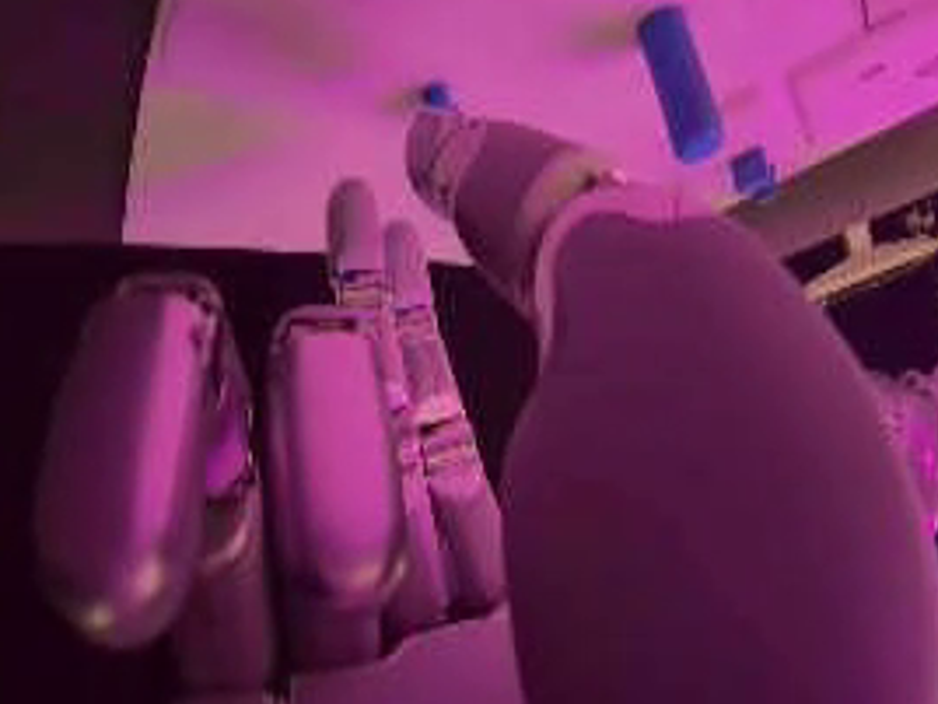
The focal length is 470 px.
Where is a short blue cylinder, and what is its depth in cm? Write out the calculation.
Location: (673, 61)
Edge pixels: (656, 13), (705, 159)
Size in the image = sqrt((705 - 656)**2 + (159 - 13)**2) = 154 px
True size ~ 4.4 cm
Depth = focal length * true size / size in the image = 470 * 4.4 / 154 = 13.4 cm
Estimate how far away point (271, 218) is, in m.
0.201
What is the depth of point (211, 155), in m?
0.146
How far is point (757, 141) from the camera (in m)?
0.252
